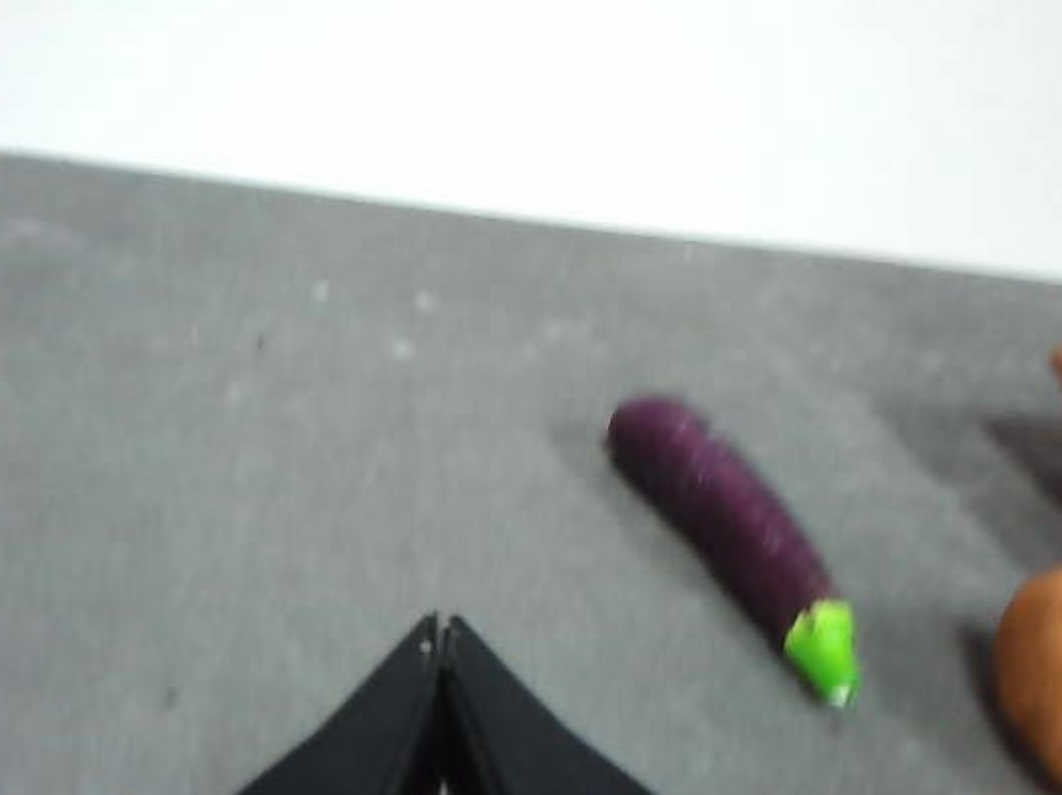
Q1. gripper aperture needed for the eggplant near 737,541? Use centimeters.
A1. Probably around 4.1 cm.

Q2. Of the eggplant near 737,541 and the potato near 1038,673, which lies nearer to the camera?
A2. The potato is nearer.

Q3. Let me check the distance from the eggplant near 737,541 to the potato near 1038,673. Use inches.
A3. I'd say 4.2 in.

